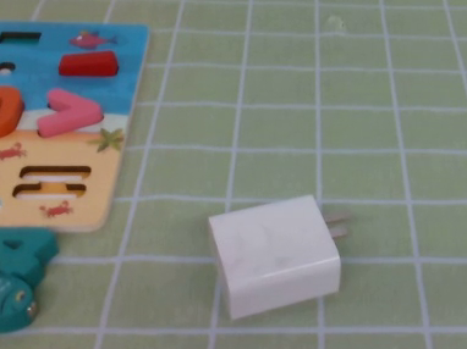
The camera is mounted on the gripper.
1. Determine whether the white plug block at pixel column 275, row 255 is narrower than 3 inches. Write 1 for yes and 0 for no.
1
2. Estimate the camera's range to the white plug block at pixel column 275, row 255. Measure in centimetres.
32.8
